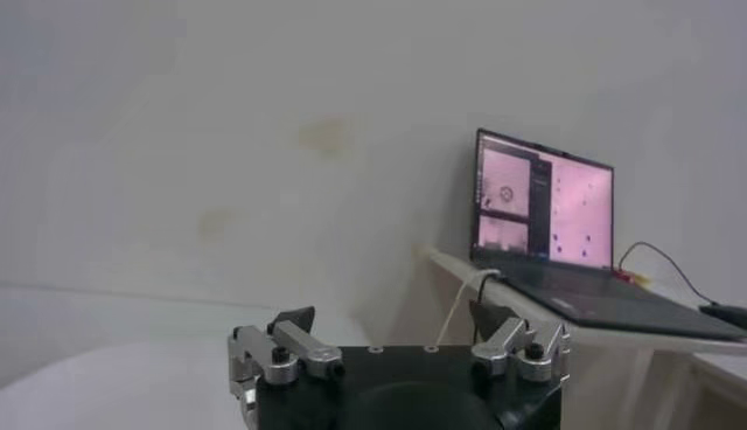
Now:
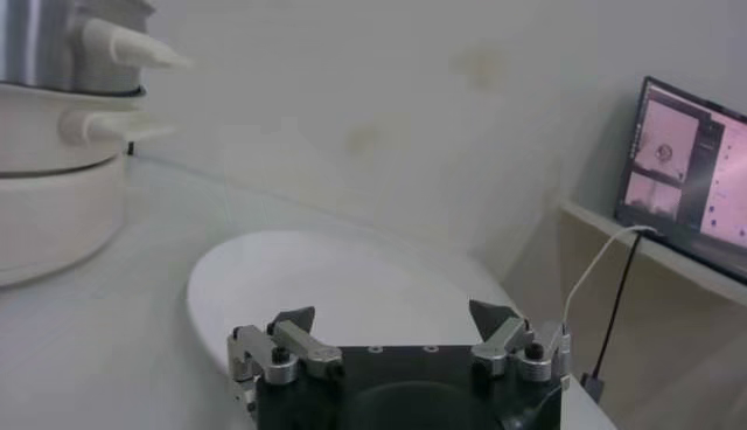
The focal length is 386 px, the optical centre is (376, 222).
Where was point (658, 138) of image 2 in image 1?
[498, 181]
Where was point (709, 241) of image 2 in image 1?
[557, 265]
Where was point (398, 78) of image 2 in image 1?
[244, 157]
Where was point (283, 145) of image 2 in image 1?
[127, 240]
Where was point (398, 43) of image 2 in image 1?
[238, 124]
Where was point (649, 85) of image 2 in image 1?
[482, 136]
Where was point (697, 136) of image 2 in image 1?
[531, 175]
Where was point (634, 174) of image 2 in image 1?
[482, 217]
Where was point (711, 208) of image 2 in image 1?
[555, 236]
